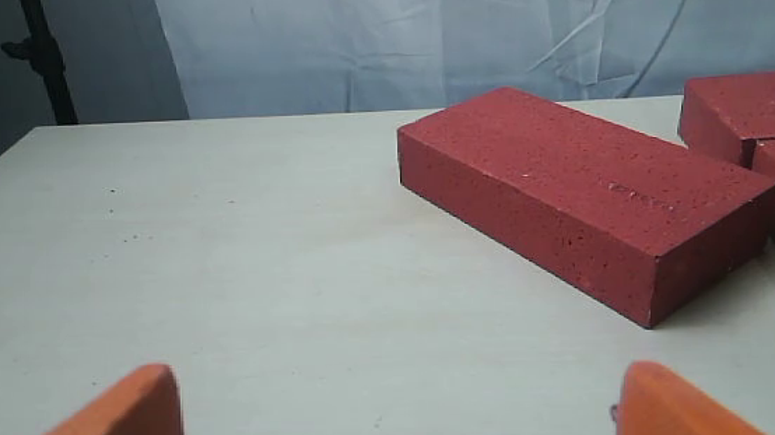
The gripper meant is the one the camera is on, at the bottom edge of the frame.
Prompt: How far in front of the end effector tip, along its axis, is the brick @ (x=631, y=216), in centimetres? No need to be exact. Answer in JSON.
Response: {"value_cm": 28}

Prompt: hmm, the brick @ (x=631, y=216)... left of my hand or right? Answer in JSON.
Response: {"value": "right"}

